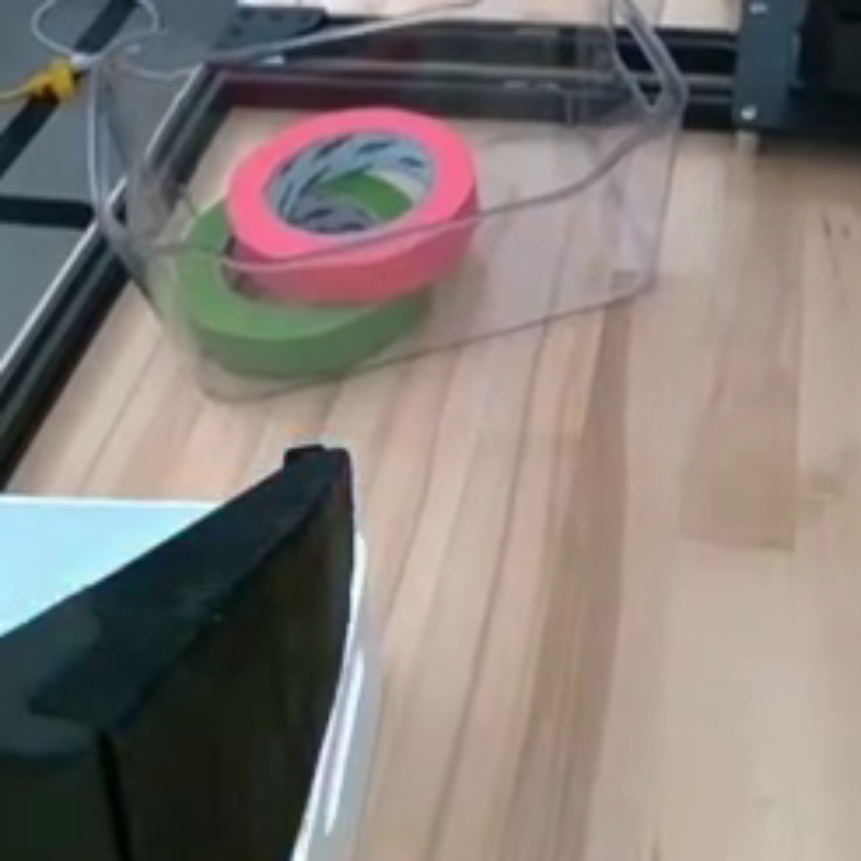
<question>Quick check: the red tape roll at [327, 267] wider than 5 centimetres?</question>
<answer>yes</answer>
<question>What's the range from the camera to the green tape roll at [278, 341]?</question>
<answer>about 51 centimetres</answer>
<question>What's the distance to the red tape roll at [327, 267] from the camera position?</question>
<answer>about 51 centimetres</answer>
